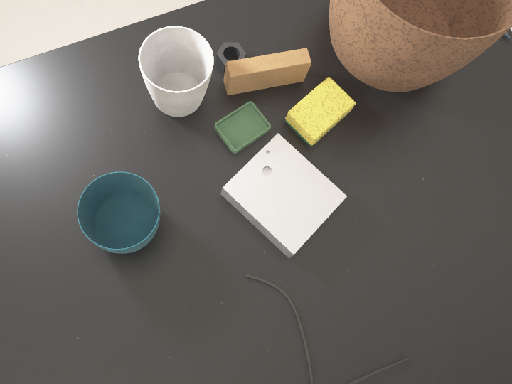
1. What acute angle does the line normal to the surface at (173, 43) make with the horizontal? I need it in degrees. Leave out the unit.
6
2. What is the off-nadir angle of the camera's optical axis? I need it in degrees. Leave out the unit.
17
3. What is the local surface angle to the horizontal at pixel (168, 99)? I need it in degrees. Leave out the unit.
85
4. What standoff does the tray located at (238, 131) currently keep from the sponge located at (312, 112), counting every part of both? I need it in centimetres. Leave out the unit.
2.5
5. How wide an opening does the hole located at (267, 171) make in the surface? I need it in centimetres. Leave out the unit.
1.5
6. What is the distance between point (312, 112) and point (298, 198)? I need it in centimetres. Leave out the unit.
13.1
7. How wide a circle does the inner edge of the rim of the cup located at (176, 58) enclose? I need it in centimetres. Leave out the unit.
9.2
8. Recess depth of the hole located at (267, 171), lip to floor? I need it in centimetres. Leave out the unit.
0.6
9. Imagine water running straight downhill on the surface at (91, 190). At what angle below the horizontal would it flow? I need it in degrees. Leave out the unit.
88
